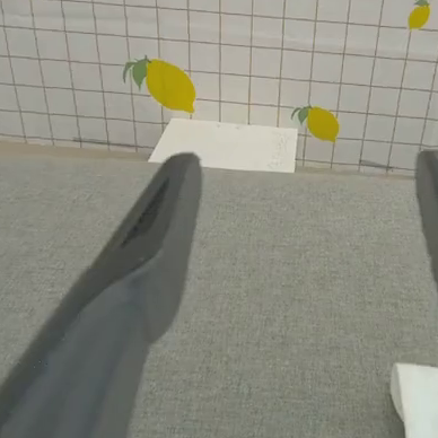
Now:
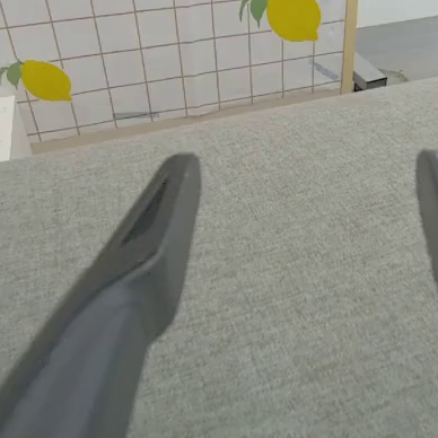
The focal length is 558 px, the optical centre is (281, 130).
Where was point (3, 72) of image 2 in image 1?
[297, 111]
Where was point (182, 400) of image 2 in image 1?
out of view
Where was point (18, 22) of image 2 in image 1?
[318, 78]
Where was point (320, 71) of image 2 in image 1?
out of view
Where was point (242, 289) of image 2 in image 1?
out of view
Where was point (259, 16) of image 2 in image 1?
out of view
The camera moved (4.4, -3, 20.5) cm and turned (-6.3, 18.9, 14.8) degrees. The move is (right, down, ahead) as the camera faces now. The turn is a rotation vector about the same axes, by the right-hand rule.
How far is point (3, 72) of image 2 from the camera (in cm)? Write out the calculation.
Match in image 1: (297, 111)
Lens distortion: small
With the camera's turn undone = (297, 111) rotated by (6.3, -18.9, -14.8) degrees = (95, 68)
Shift in x = 95 − 3 = 92 px
Pixels from centre = 95 − 281 = -186 px
Depth = (focal length × move right − pixels from centre × move ahead) ÷ shift = (558 × 4.4 − (-186) × 20.5) ÷ 92 = (2455.2 − (-3813)) ÷ 92 = 6268.2 ÷ 92 = 68.1 cm
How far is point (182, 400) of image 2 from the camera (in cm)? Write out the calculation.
Match in image 1: out of view, so can't triangulate
Depth ≈ 13.7 cm
